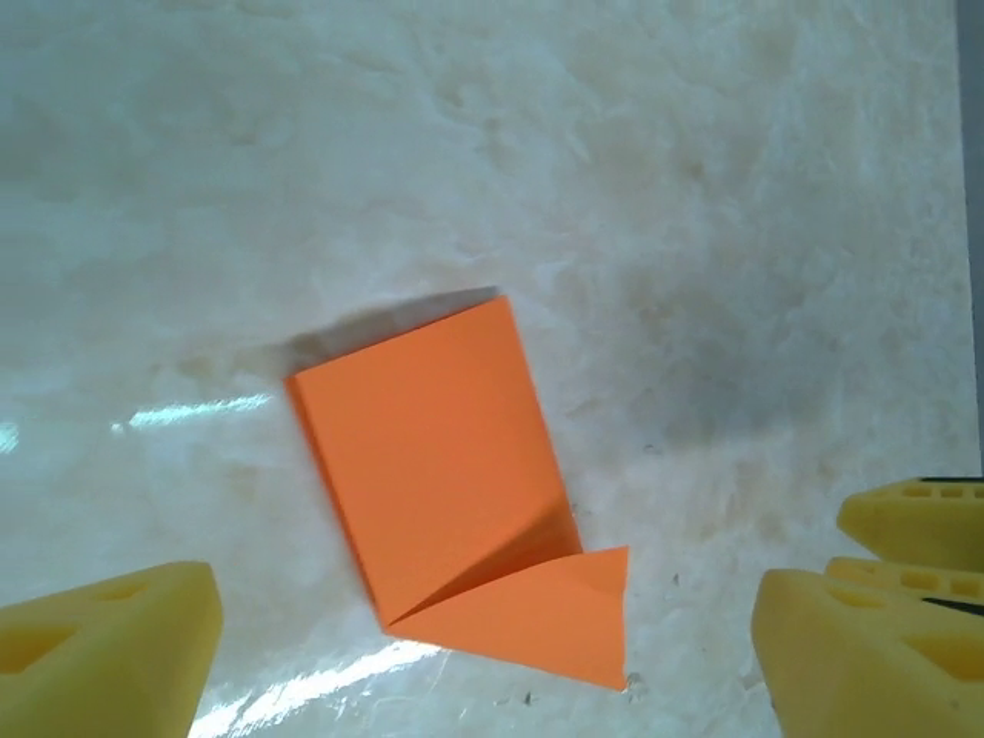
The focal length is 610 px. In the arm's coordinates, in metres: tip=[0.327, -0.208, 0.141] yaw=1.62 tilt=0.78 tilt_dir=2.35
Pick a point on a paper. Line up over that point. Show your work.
Paper: at (425, 429)
Where the gripper would land: (252, 489)
Error right in the image ≈ 0.063 m
Error up in the image ≈ 0.018 m
Image right, in the arm's axes = (cos(yaw), sin(yaw)) = (cos(1.62), sin(1.62)) = (-0.049, 0.999)
Image up, in the arm's axes = (-sin(yaw), cos(yaw)) = (-0.999, -0.049)
Move = error right × image right + error up × image up = 0.063 × (-0.049, 0.999) + 0.018 × (-0.999, -0.049) = (-0.021, 0.062) m
Goal = tip + move = (0.327, -0.208) + (-0.021, 0.062) = (0.306, -0.146) m
Length of the move = √((-0.021)² + 0.062²) = 0.065 m
Lined up before the move (within 0.02 m)? 0.065 ≥ 0.02, so no
